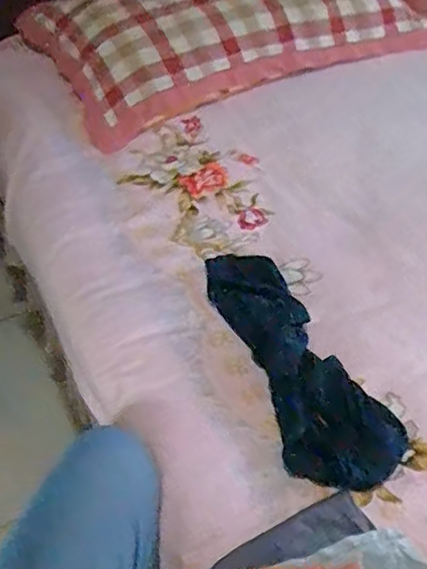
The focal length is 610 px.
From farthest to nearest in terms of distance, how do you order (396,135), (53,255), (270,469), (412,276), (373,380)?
1. (396,135)
2. (53,255)
3. (412,276)
4. (373,380)
5. (270,469)

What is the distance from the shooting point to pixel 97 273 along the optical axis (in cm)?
89.3

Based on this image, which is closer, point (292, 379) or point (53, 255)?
point (292, 379)

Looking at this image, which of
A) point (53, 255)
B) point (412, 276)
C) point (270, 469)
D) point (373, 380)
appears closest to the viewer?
point (270, 469)

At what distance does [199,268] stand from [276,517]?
38.6 cm

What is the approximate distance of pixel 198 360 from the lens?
2.499 ft

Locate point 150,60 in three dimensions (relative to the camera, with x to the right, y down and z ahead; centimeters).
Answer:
(-10.5, -37.3, 104.8)

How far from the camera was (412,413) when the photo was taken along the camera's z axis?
0.700m

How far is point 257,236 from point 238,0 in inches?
17.14

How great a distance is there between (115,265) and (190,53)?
1.350 ft

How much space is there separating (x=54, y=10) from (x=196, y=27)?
0.887 feet

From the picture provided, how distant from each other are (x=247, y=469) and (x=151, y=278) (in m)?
0.322

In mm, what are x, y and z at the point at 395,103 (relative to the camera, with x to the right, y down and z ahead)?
(319, -315, 1107)

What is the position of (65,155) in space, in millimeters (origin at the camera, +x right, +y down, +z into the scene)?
(-241, -209, 1004)

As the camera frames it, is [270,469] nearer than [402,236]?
Yes

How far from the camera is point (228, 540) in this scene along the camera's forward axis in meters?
0.603

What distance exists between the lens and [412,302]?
805mm

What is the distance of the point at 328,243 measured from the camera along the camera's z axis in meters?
0.888

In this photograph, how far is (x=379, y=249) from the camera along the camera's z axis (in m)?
0.869

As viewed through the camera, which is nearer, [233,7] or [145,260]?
[145,260]

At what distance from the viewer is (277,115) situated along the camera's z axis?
3.432ft

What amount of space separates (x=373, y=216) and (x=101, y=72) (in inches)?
20.37

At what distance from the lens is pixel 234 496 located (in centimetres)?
63.3
